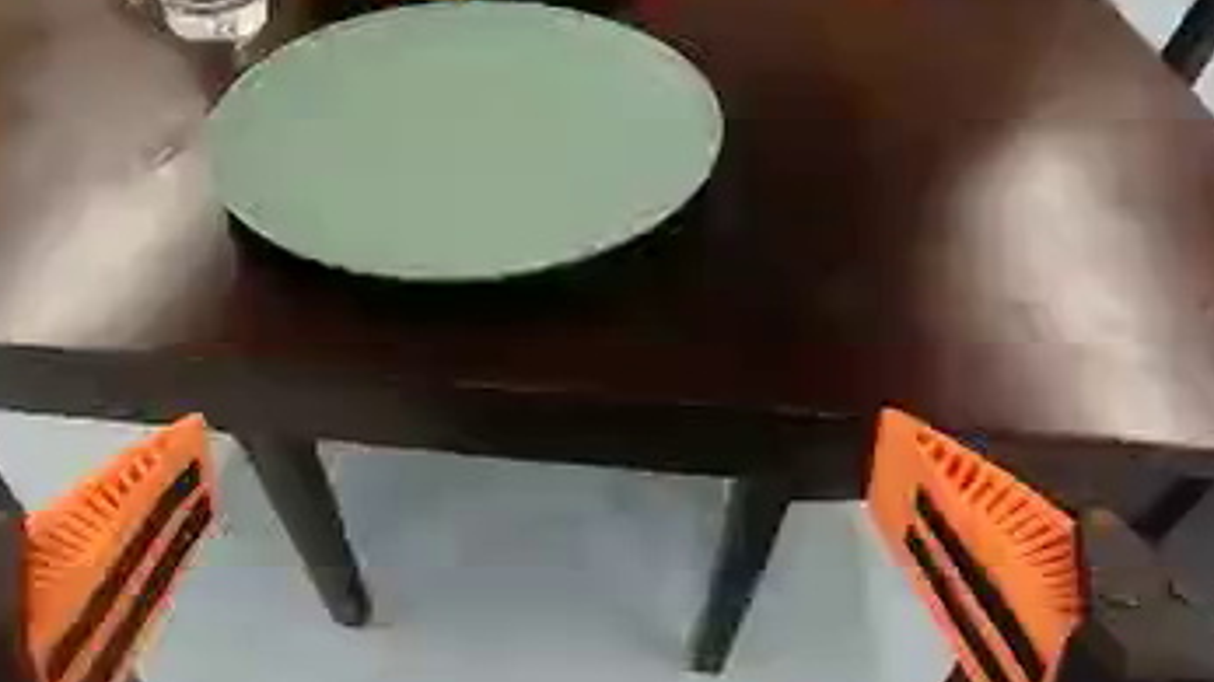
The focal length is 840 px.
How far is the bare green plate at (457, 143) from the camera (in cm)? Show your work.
Real span ≈ 24.4 cm
Opposite edges: (208, 143), (718, 143)
Span in the image = 718 - 208 = 510 px
Depth = focal length * real span / span in the image = 840 * 24.4 / 510 = 40.2 cm
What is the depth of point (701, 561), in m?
0.995
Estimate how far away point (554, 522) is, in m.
1.033
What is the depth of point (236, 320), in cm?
33.4
